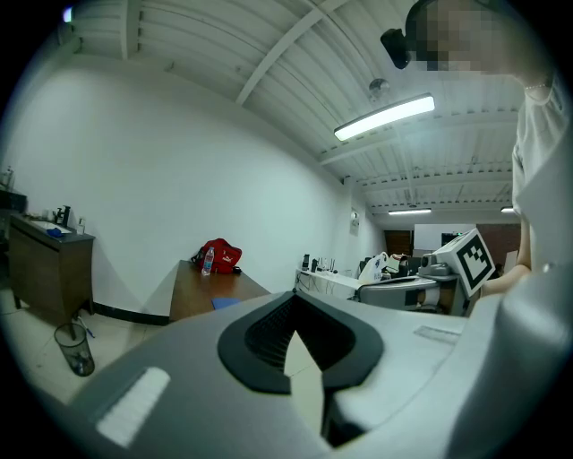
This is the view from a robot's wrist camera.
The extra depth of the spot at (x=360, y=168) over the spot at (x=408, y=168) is 2.5 feet.
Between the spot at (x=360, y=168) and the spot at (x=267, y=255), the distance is 8.3 feet.
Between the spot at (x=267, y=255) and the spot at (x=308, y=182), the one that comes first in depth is the spot at (x=267, y=255).
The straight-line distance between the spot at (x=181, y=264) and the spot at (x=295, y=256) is 4.8 feet.
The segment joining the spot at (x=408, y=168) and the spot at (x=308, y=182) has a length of 5.9 feet.
